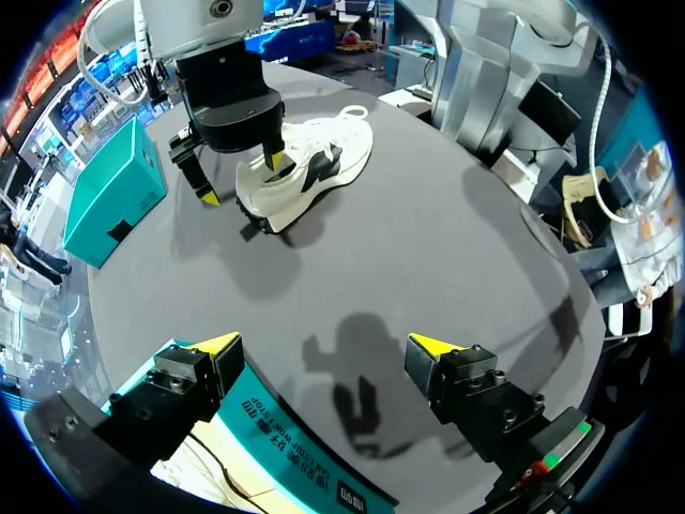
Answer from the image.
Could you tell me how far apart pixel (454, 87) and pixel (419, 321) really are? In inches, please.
29.3
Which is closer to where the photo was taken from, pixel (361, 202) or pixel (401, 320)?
pixel (401, 320)
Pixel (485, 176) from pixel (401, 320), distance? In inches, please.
14.7
